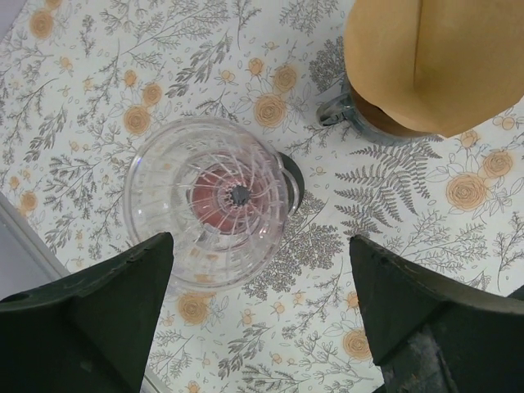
<question>To center the gripper on the brown paper coffee filter at pixel (439, 63), go left or right?</question>
<answer>Right</answer>
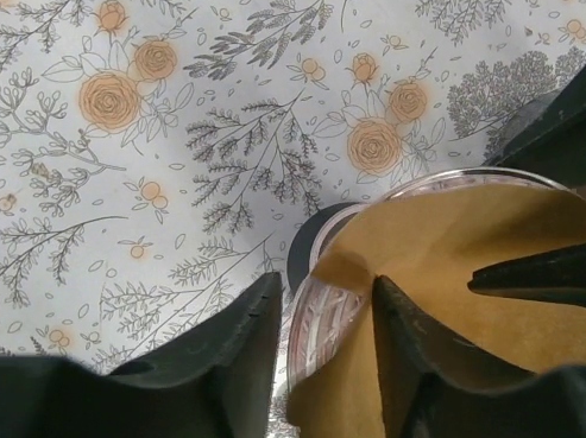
<question>To center the gripper on the brown paper coffee filter at pixel (428, 240), go left or right?</question>
<answer>Right</answer>
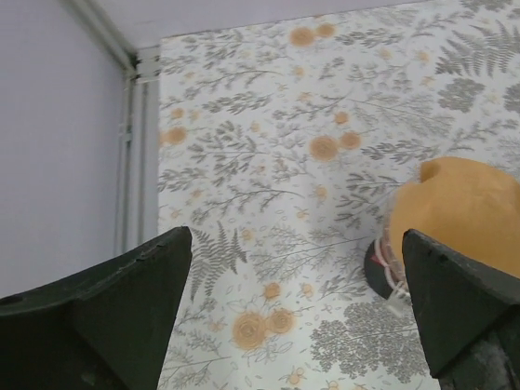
<question>To center the gripper on the brown paper coffee filter at pixel (466, 203), go left or right?</question>
<answer>Right</answer>
